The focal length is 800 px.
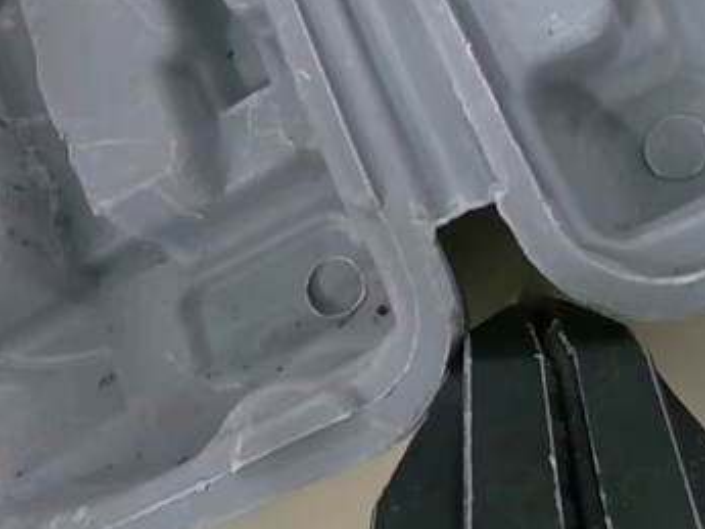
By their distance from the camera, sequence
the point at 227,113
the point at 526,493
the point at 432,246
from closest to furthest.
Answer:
1. the point at 526,493
2. the point at 432,246
3. the point at 227,113

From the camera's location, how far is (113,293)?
118mm

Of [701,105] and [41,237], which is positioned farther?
[41,237]

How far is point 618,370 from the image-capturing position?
0.074 m

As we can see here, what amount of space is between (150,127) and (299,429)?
0.044m

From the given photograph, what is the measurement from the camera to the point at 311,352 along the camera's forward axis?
10.5 centimetres

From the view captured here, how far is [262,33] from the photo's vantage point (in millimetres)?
101

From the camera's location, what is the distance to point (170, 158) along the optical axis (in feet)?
0.336

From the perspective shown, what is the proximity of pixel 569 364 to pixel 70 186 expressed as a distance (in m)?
0.077

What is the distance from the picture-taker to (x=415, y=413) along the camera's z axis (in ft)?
0.267

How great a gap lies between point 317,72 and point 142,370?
51mm

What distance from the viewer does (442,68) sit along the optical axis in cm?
8.6

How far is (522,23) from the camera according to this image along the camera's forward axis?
8.6 centimetres

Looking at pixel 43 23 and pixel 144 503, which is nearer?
pixel 144 503

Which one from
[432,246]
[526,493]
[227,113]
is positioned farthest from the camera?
[227,113]

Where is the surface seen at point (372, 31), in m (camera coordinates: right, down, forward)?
(0.002, -0.026, 0.089)

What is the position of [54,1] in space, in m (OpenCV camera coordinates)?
(-0.039, -0.035, 0.112)

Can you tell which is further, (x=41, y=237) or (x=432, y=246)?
(x=41, y=237)

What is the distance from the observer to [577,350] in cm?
7.8

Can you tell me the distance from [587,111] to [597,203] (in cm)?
1.2

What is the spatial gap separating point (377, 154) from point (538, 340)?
1.05 inches

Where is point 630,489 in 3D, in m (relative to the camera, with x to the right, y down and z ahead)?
(0.021, 0.017, 0.060)

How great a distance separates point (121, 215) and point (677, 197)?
0.068m
